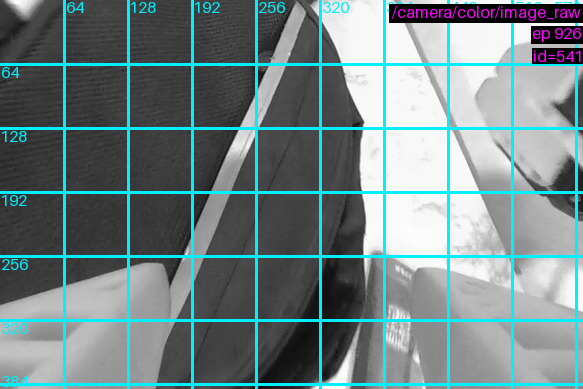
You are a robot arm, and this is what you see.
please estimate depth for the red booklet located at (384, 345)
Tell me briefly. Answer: Approximately 35.7 cm.
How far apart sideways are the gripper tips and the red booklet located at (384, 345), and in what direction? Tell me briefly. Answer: 8.2 cm right or so.
